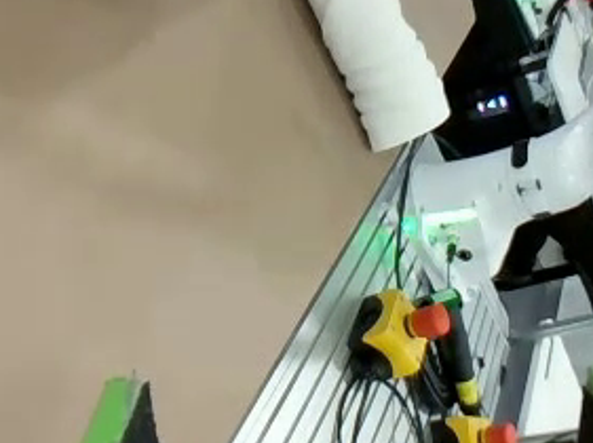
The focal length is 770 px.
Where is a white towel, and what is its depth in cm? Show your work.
Location: (370, 28)
Endpoints: (327, 47), (403, 16)
Size in pixels = √((403 - 327)² + (47 - 16)²) = 82 px
Real size ≈ 7.3 cm
Depth = focal length × real size / size in pixels = 770 × 7.3 / 82 = 68.5 cm
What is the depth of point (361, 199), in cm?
67.3
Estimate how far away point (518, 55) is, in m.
2.061
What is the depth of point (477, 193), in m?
1.068
